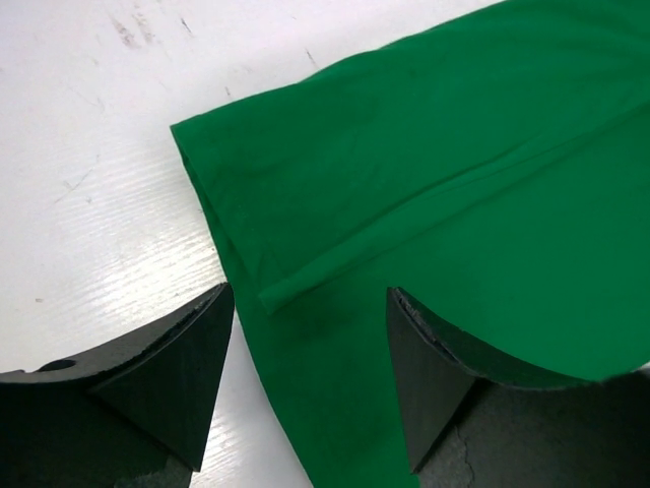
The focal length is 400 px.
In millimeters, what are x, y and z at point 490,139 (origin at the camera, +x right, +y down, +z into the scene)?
(122, -78, 289)

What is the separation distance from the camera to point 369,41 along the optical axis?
0.29 meters

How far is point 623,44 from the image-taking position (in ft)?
1.06

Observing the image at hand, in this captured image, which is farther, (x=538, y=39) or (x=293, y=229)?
(x=538, y=39)

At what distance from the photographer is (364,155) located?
0.27 meters

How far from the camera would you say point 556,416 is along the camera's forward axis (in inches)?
1.81

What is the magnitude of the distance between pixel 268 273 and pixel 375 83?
0.497ft

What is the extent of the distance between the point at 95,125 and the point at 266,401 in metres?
0.20

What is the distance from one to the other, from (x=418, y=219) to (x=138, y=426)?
8.96 inches

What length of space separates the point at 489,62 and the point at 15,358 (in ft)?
1.21

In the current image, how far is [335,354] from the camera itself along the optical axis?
0.26 metres

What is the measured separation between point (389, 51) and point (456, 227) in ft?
0.44

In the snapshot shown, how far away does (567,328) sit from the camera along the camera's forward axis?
28.7 cm

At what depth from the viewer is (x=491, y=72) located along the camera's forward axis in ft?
0.97

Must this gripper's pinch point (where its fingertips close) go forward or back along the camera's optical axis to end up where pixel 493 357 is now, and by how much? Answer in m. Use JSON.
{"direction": "back", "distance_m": 0.067}

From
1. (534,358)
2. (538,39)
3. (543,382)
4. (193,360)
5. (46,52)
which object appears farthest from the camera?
(538,39)

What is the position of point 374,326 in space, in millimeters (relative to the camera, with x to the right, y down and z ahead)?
(33, 53, 262)

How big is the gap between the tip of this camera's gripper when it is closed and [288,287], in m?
0.11

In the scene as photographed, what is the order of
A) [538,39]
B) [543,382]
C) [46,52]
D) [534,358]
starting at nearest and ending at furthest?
[543,382] < [46,52] < [534,358] < [538,39]

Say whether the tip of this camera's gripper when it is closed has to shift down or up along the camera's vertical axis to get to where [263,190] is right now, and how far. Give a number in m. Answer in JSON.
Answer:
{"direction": "up", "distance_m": 0.054}

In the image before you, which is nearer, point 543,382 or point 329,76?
point 543,382

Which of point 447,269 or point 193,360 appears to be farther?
point 447,269

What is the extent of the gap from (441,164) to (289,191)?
109 millimetres

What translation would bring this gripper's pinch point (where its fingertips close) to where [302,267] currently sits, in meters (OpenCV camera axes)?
(-0.008, -0.004, 0.108)

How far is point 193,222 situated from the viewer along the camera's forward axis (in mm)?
251

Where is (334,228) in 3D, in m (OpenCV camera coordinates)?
(0.007, -0.012, 0.263)

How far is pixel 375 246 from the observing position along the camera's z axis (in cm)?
26.6
